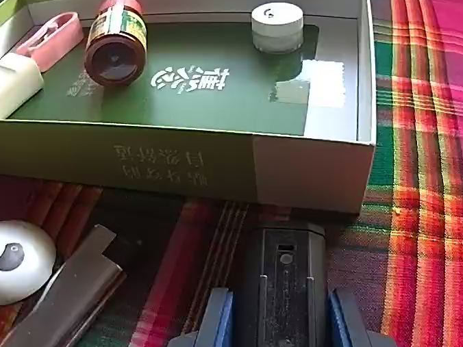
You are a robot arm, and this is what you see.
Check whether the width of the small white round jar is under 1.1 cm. No
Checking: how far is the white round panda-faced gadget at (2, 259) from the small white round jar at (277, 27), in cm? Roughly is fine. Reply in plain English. About 16 cm.
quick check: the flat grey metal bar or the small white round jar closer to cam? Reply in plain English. The flat grey metal bar is the nearer one.
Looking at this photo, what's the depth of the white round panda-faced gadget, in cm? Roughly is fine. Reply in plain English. 12 cm, roughly.
